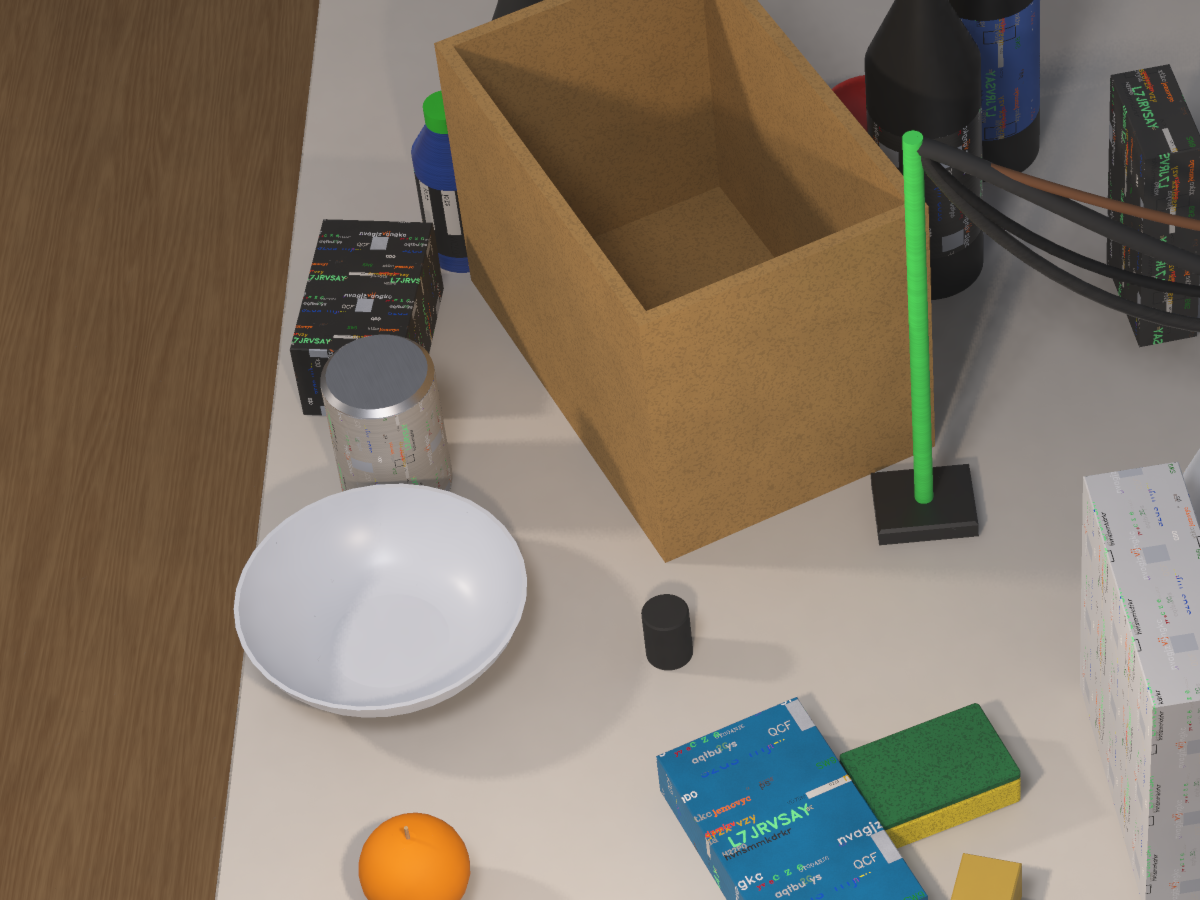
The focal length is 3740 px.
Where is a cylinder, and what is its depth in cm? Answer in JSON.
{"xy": [667, 632], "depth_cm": 232.6}
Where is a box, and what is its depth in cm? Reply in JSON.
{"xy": [364, 294], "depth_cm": 251.1}
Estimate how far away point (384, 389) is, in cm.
238.8
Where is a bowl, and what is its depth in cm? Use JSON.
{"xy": [381, 599], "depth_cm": 240.9}
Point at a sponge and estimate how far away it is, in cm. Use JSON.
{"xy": [935, 775], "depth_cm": 224.5}
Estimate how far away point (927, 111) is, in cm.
242.5
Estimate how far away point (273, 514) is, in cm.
247.2
